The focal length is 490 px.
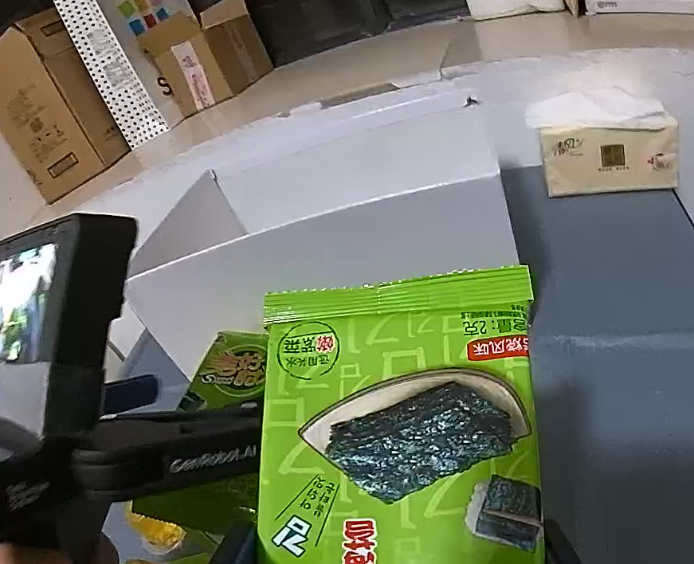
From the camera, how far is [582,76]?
0.45m

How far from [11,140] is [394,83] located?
87.1 cm

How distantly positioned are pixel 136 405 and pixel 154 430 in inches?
4.75

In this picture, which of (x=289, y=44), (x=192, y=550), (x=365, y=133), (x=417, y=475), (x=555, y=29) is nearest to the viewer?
(x=417, y=475)

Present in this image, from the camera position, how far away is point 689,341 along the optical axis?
0.26 m

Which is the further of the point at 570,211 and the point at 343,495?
the point at 570,211

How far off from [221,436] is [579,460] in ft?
0.61

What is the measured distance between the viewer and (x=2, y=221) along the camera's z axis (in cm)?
86.5

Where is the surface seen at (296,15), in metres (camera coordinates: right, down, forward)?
(-0.123, -0.617, 0.998)

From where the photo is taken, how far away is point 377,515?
102mm

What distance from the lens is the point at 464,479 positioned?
103 mm

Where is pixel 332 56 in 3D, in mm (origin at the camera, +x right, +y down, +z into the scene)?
(-35, -444, 883)

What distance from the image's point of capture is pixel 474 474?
0.337ft

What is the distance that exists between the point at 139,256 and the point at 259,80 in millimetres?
704

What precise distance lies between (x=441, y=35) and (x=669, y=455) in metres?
0.70

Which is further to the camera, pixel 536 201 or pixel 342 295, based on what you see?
pixel 536 201

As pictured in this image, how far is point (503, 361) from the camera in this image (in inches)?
4.61

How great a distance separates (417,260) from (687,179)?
0.40 m

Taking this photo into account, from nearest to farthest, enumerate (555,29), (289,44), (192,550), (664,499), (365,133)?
(664,499) → (192,550) → (365,133) → (555,29) → (289,44)

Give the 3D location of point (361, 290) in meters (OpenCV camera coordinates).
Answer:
(0.004, 0.002, 0.137)

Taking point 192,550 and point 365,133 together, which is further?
point 365,133

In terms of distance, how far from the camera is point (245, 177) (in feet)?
1.67

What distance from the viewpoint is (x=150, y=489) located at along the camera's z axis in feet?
0.48
